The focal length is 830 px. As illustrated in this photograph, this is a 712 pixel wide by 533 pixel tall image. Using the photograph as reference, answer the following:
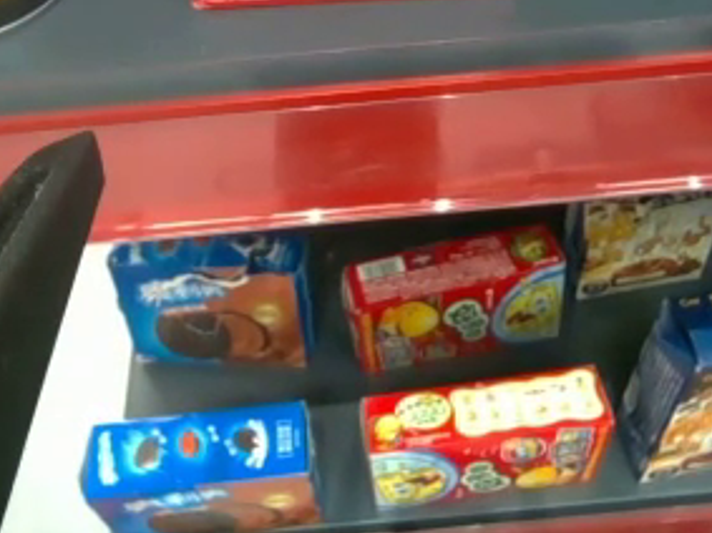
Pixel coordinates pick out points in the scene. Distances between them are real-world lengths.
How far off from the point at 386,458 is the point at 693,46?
32.0 cm

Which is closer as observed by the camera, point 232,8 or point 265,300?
point 232,8

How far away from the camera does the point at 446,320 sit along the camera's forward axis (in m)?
0.58

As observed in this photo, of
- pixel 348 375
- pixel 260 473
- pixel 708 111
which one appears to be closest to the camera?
pixel 708 111

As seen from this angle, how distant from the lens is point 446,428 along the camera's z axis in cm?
48.4

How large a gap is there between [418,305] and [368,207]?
32.6 centimetres

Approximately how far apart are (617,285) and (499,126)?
43.3 cm

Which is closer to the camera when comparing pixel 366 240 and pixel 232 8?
pixel 232 8

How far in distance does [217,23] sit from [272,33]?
0.02 metres

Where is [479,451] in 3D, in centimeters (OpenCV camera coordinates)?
(7.2, 10.8, 49.0)

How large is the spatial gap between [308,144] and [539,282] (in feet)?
1.19

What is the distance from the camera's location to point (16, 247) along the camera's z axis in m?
0.10

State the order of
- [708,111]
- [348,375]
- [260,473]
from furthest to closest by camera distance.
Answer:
1. [348,375]
2. [260,473]
3. [708,111]

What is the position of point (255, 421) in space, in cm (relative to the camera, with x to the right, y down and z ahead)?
(-6.0, 9.2, 49.7)

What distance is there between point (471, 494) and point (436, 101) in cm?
36.2

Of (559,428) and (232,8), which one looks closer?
(232,8)

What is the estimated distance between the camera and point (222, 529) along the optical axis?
0.52 meters

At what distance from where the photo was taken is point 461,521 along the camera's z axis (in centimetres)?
52.5

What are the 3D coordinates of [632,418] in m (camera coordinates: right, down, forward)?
(0.175, 0.096, 0.525)

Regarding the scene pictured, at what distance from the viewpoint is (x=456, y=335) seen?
0.59 metres

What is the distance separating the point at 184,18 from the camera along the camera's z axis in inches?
9.44

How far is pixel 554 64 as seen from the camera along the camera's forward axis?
0.748 feet

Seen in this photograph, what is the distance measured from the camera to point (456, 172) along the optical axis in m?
0.24
